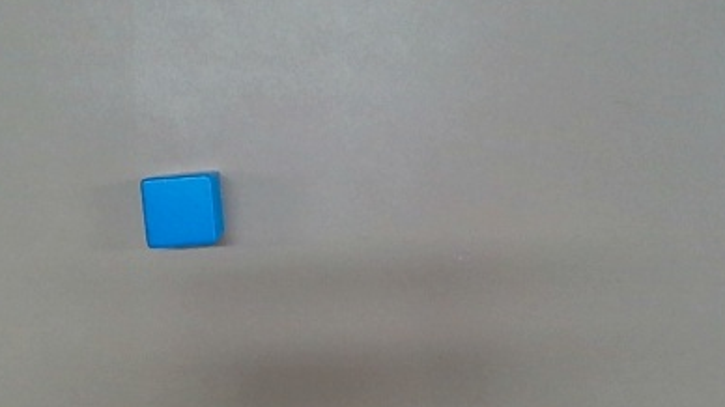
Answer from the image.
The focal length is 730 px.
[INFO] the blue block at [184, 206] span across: 5.3 centimetres
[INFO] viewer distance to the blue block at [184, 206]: 50.6 centimetres
